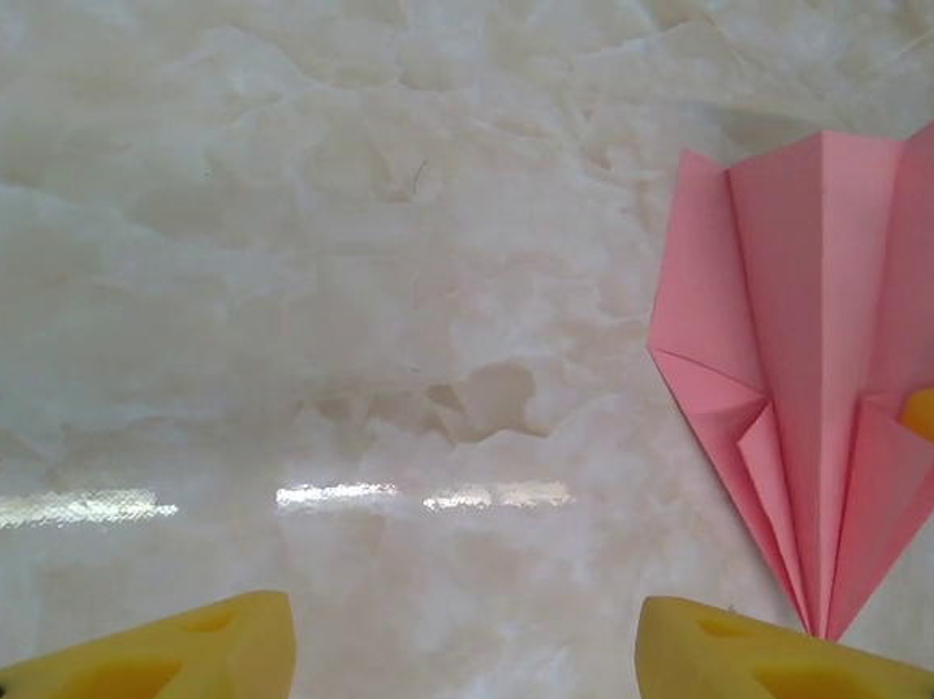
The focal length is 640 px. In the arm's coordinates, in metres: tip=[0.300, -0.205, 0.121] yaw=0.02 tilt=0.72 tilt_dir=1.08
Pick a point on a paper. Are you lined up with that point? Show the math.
Paper: at (824, 278)
Where the gripper would land if it went straight down: (322, 557)
Error right in the picture ≈ 0.173 m
Error up in the picture ≈ 0.100 m
Picture right, in the arm's axes = (cos(yaw), sin(yaw)) = (cos(0.02), sin(0.02)) = (1.000, 0.020)
Picture up, in the arm's axes = (-sin(yaw), cos(yaw)) = (-0.020, 1.000)
Move = error right * picture right + error up * picture up = 0.173 * (1.000, 0.020) + 0.100 * (-0.020, 1.000) = (0.171, 0.103) m
Target = tip + move = (0.300, -0.205) + (0.171, 0.103) = (0.471, -0.102) m
Distance to move = sqrt(0.171^2 + 0.103^2) = 0.200 m
Lined up (within 0.02 m)? 0.200 >= 0.02, so no
